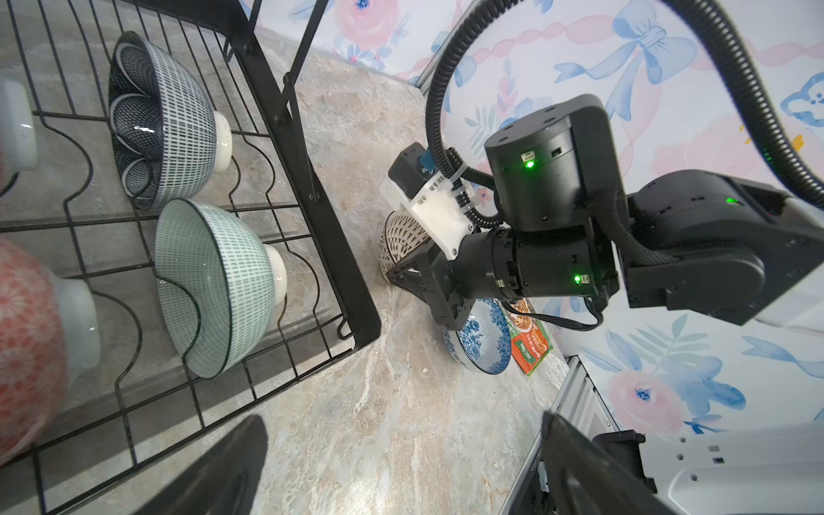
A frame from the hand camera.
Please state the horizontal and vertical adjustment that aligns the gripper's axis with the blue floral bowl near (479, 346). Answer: 10.7 cm right / 20.6 cm down
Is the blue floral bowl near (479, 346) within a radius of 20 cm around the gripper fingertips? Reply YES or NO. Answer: NO
